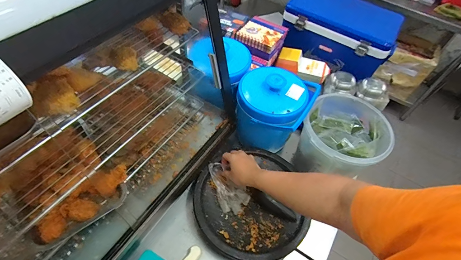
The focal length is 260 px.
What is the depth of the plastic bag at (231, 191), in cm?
78.6
